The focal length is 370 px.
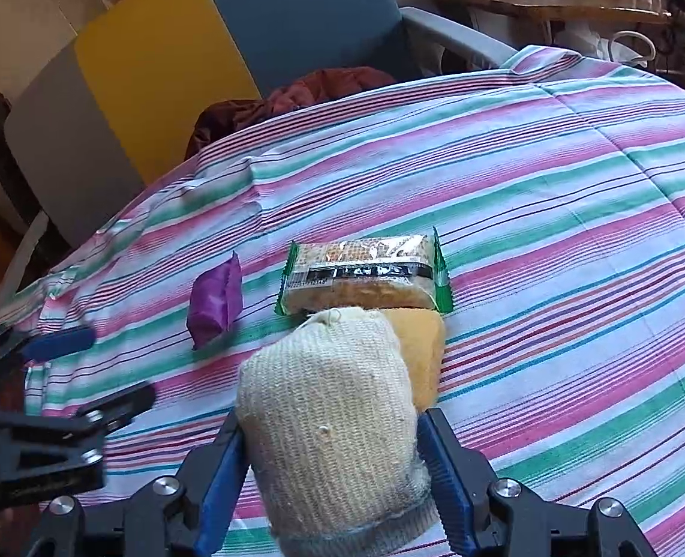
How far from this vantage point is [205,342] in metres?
0.251

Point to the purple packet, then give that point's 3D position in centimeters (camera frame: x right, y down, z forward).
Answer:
[216, 306], at (-8.2, 1.7, 23.1)

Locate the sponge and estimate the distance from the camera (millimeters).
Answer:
[421, 354], 163 millimeters

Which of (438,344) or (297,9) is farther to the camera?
(297,9)

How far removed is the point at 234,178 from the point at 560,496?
1.242ft

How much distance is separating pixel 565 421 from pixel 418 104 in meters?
0.344

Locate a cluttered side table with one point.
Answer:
[547,0]

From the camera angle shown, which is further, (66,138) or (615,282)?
(66,138)

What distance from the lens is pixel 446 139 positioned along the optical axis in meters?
0.315

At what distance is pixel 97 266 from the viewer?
37.6cm

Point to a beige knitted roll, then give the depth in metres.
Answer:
(332, 432), 0.090 metres

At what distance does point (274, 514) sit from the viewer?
86mm

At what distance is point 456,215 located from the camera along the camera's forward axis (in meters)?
0.257

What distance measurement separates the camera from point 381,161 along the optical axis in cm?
32.2

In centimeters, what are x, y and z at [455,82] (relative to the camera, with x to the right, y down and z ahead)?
(13.4, -23.7, 38.1)

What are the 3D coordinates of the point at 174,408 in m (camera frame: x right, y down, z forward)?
(-0.118, 0.089, 0.228)

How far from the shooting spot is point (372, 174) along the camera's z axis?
1.028 ft

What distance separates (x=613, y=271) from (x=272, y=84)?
31.62 inches

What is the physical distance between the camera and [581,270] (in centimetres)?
19.5

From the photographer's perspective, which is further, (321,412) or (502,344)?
(502,344)

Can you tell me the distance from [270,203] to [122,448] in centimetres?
24.6
